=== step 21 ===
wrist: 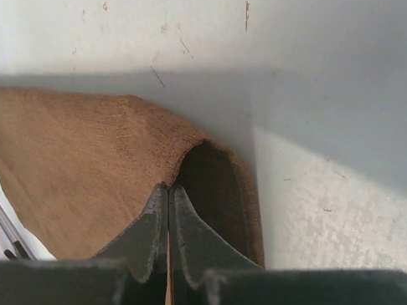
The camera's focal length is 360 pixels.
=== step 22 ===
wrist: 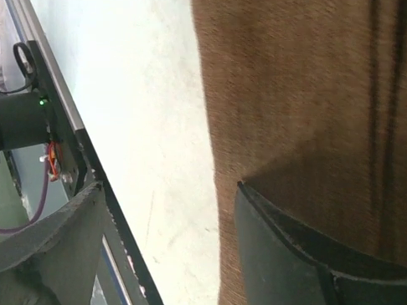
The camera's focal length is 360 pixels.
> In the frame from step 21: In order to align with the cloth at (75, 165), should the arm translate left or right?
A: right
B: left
B
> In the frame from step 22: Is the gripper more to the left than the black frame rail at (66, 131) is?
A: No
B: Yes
A
